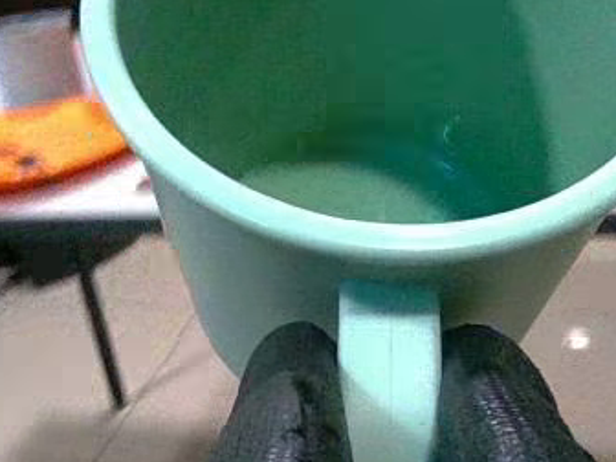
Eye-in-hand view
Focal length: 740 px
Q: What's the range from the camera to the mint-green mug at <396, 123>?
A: roughly 16.7 cm
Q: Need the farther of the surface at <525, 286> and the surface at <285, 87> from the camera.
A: the surface at <285, 87>
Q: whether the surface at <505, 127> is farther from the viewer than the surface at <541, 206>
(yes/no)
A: yes
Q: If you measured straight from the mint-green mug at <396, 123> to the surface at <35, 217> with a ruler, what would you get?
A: roughly 36.2 cm
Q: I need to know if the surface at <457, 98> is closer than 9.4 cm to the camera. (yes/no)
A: no
